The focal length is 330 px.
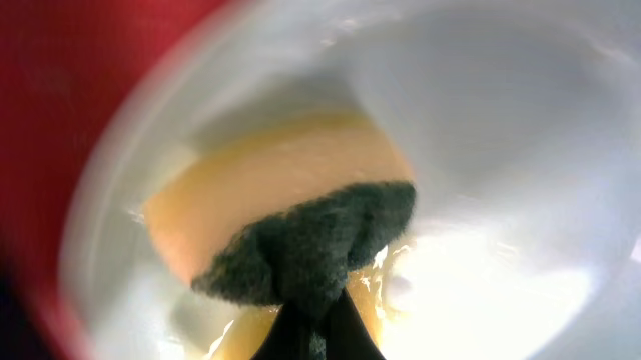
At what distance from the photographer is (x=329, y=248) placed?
7.5 cm

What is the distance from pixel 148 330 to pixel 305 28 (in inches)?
3.50

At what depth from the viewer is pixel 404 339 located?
0.12 meters

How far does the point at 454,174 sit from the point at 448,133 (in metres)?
0.01

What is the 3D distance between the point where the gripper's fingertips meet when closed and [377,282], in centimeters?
1.9

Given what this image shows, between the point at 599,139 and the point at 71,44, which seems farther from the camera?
the point at 599,139

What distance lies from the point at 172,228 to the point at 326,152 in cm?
4.4

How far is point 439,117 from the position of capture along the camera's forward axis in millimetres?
80

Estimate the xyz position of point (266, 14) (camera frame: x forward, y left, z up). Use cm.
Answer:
(6.9, 1.2, 3.6)

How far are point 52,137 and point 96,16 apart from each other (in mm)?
28

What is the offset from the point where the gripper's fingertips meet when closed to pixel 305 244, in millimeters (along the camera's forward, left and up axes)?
(-19, 3, 19)

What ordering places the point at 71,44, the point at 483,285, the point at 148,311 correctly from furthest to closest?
the point at 483,285, the point at 148,311, the point at 71,44

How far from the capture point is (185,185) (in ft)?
0.26

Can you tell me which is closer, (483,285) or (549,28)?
(549,28)

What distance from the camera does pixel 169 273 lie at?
8.8cm

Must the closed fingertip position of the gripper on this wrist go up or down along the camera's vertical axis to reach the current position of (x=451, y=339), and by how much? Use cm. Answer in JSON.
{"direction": "down", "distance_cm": 2.5}

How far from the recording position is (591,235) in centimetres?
11.3

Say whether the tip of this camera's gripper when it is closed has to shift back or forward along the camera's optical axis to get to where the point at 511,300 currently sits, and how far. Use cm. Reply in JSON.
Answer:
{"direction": "forward", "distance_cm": 2.2}

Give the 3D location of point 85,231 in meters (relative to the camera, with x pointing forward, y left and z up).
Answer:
(0.075, 0.055, -0.012)

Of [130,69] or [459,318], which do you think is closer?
[130,69]

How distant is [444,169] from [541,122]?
0.097ft

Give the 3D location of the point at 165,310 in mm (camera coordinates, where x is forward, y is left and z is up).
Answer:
(90, 44, -36)

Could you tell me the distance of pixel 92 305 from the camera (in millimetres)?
82

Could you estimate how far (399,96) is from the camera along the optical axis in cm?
7.7

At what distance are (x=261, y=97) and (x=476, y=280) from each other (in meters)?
0.09

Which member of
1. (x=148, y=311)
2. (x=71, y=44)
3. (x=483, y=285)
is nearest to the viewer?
(x=71, y=44)

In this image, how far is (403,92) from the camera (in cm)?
7.6
